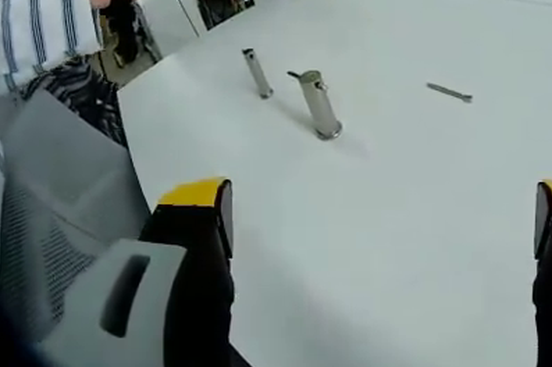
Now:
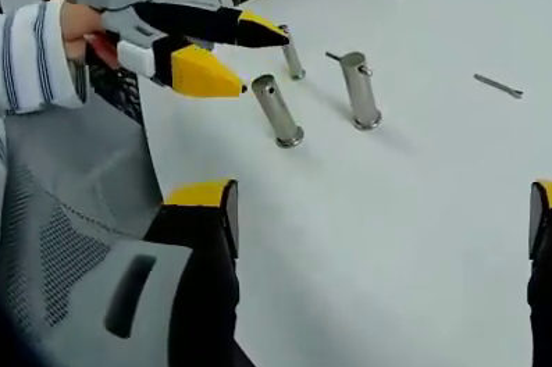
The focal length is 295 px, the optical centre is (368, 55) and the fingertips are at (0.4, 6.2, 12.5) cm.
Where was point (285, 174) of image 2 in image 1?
[257, 183]
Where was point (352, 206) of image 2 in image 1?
[317, 208]
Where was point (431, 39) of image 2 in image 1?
[388, 53]
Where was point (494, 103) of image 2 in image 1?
[449, 109]
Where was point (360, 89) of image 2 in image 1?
[319, 103]
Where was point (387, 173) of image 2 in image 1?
[347, 177]
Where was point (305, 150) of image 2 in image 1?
[273, 161]
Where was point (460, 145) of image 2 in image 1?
[416, 149]
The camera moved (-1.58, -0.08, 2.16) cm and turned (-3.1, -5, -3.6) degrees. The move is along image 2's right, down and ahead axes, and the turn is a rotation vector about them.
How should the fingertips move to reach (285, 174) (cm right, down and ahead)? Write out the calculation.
Match in image 1: (257, 183)
Lens distortion: too large to triangulate
Estimated depth ≈ 21.2 cm
Right of the camera ≈ -6.5 cm
Down from the camera ≈ 9.4 cm
Offset = (right, down, depth) - fingertips = (-6.5, 9.4, 21.2) - (0.4, 6.2, 12.5) = (-6.9, 3.2, 8.7) cm
If I closed now, would that point be between the fingertips? no
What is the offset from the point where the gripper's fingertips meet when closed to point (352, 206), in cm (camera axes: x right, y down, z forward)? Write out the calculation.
Match in image 1: (317, 208)
Lens distortion: too large to triangulate
Estimated depth ≈ 18.1 cm
Right of the camera ≈ -1.1 cm
Down from the camera ≈ 10.3 cm
Offset = (right, down, depth) - fingertips = (-1.1, 10.3, 18.1) - (0.4, 6.2, 12.5) = (-1.5, 4.1, 5.6) cm
If I closed now, would that point be between the fingertips? no
